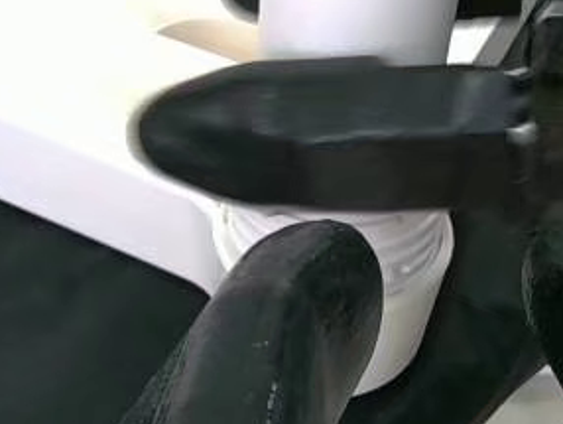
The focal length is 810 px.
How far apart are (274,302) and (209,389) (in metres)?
0.01

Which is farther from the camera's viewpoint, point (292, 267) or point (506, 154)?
point (506, 154)

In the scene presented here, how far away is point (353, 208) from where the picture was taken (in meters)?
0.14

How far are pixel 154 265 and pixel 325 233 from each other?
15.2 cm

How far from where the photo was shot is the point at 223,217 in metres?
0.20

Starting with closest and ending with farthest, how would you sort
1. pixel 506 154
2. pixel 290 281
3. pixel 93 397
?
pixel 290 281 < pixel 506 154 < pixel 93 397

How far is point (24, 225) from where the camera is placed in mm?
257

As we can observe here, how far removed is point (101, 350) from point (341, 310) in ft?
0.48

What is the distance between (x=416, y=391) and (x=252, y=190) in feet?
0.35

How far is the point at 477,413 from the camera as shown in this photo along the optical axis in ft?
0.73

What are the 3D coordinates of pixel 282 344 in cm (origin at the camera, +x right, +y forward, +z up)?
(0.0, 7.0, -1.1)

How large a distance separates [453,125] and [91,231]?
5.81 inches

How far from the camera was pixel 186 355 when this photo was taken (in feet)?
0.23

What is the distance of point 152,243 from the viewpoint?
234 mm

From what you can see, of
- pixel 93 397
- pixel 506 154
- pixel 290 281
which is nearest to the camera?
pixel 290 281

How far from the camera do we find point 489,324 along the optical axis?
0.24 meters

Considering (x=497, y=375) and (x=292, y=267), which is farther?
(x=497, y=375)

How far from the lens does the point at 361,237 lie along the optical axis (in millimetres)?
100

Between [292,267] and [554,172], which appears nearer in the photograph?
[292,267]

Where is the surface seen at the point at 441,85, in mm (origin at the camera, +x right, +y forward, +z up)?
(26, 128, 20)

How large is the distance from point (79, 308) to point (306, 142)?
0.12 m

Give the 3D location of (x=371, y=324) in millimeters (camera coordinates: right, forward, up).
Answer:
(11, 100, -14)

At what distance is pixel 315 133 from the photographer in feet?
0.43
